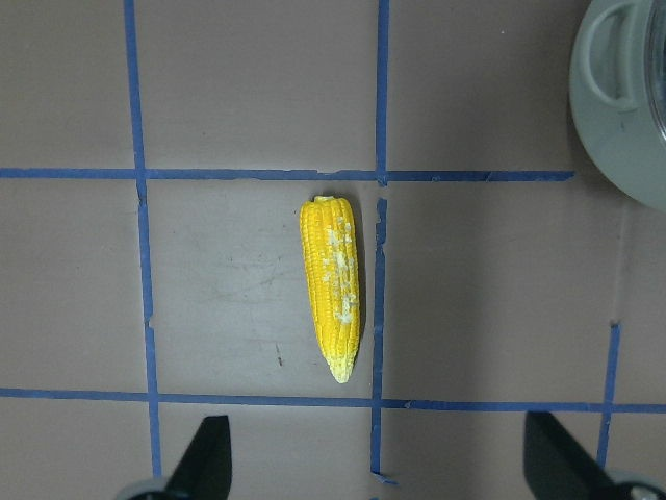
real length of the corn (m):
0.188
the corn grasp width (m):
0.048
